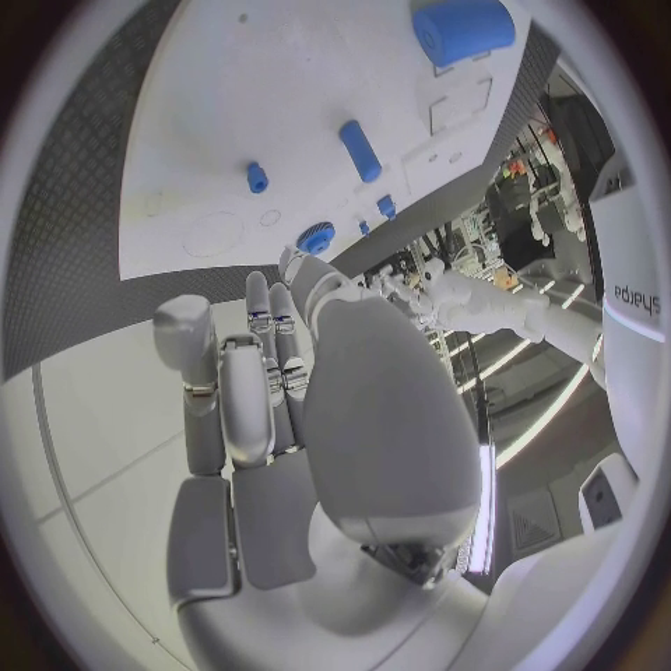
the spot at pixel (344, 139) vs the spot at pixel (396, 192) nearer camera	spot at pixel (344, 139)
farther from lens, the spot at pixel (241, 234) or the spot at pixel (334, 228)	spot at pixel (334, 228)
camera distance difference the spot at pixel (415, 215) vs the spot at pixel (260, 171) (cm)	28.8
the spot at pixel (480, 215) depth (cm)	208.9
3D dist the spot at pixel (241, 234) to the spot at pixel (344, 139) (cm)	13.4
